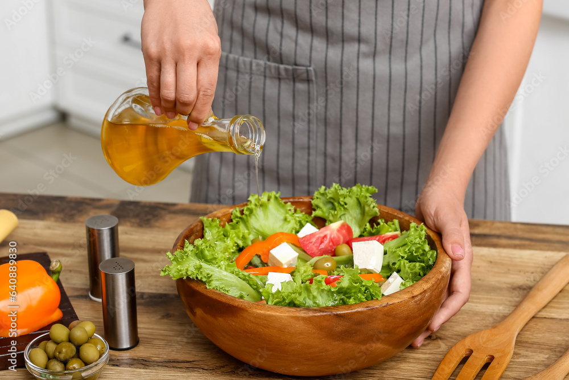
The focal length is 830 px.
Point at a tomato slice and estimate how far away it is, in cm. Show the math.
Location: (326, 239)
Edges: (303, 249), (351, 228)
Size in the image = sqrt((351 - 303)**2 + (249 - 228)**2) = 52 px
True size ~ 6.1 cm
Distance = focal length * true size / size in the image = 830 * 6.1 / 52 = 97.4 cm
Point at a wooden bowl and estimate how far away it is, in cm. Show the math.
Location: (314, 326)
Edges: (193, 319), (437, 308)
Size in the image = sqrt((437 - 193)**2 + (319 - 308)**2) = 244 px
True size ~ 23.2 cm
Distance = focal length * true size / size in the image = 830 * 23.2 / 244 = 78.9 cm
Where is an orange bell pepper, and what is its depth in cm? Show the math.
Location: (264, 248)
Edges: (235, 261), (295, 234)
Size in the image = sqrt((295 - 235)**2 + (261 - 234)**2) = 66 px
True size ~ 7.6 cm
Distance = focal length * true size / size in the image = 830 * 7.6 / 66 = 95.6 cm
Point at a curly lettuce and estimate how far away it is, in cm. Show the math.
Location: (346, 205)
Edges: (312, 201), (378, 210)
Size in the image = sqrt((378 - 312)**2 + (210 - 201)**2) = 67 px
True size ~ 8.2 cm
Distance = focal length * true size / size in the image = 830 * 8.2 / 67 = 101.6 cm
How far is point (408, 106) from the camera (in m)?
1.160
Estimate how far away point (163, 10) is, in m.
0.857
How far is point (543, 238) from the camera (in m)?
1.104
